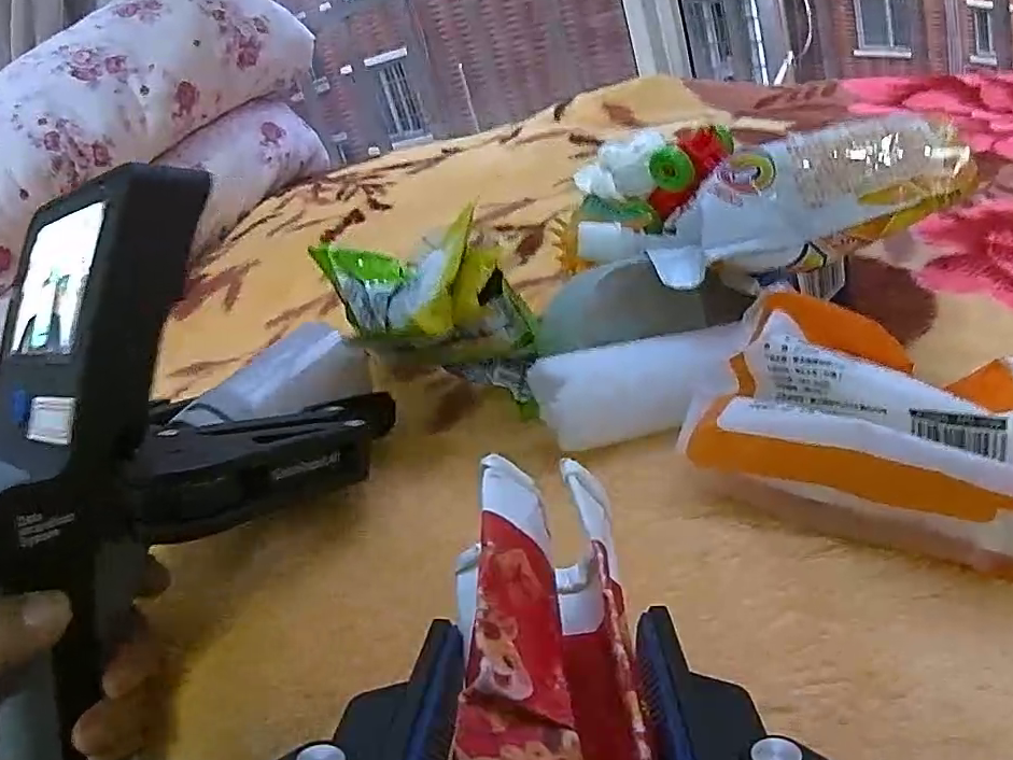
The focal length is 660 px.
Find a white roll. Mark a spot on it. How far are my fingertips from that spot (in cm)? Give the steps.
Where the fingertips would meet: pixel (556, 657), depth ≈ 12.9 cm
White roll: pixel (625, 391), depth ≈ 22.1 cm
Ahead = object depth − fingertip depth = 22.1 − 12.9 = 9.2 cm
Right of the fingertips ≈ 2.4 cm
Down from the fingertips ≈ -6.5 cm
Distance = √(ahead² + right² + down²) = √(9.2² + 2.4² + (-6.5)²) = 11.5 cm
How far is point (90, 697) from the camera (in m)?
0.16
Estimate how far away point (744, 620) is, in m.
0.15
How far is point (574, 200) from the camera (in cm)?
44.9
